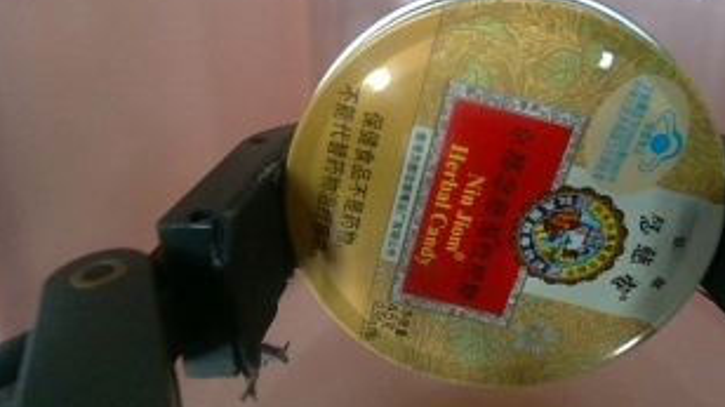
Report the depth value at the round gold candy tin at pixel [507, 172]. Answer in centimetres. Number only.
7.7

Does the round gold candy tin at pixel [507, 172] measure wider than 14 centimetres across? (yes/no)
No.

